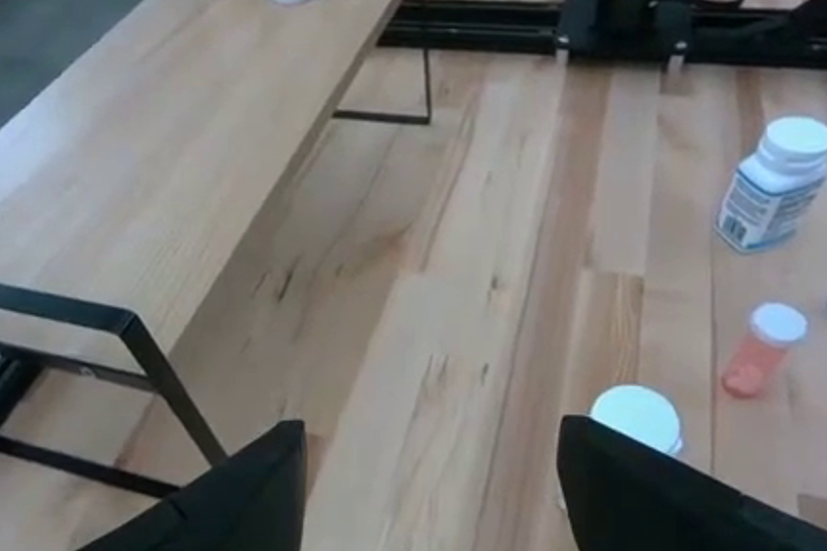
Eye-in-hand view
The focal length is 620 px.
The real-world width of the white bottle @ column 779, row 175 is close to 5.5 centimeters.
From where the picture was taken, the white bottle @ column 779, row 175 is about 40.1 centimeters away.
